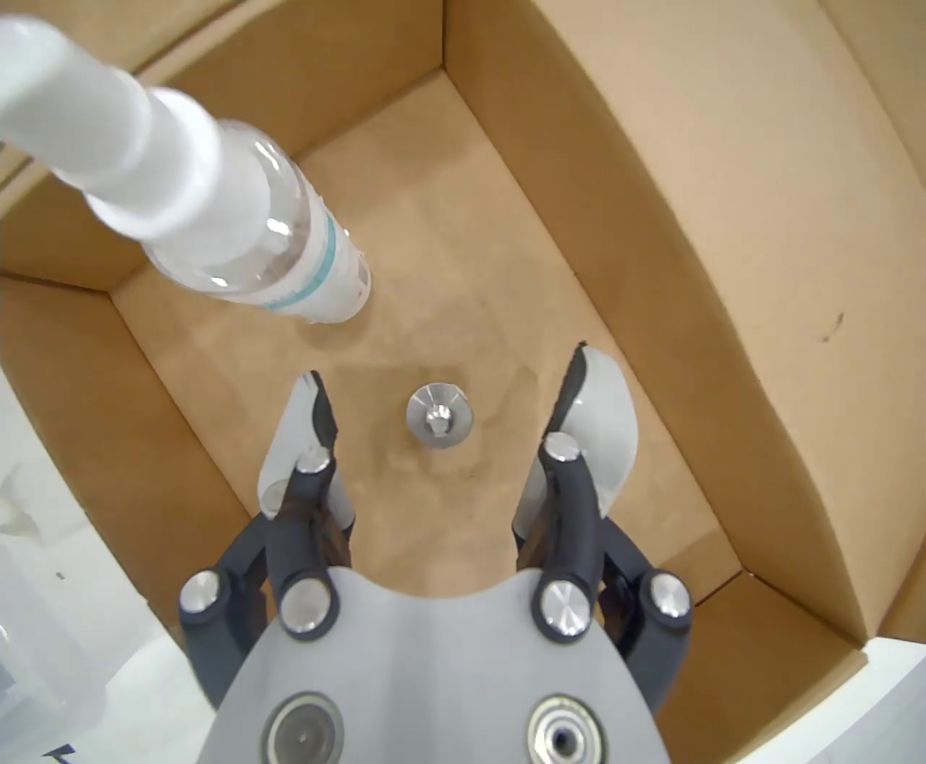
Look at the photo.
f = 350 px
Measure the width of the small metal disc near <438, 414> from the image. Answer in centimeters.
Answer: 2.3 cm
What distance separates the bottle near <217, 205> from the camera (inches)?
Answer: 2.4 in
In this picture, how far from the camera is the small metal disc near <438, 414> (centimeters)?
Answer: 12.4 cm
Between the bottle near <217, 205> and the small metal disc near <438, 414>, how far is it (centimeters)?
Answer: 8.7 cm
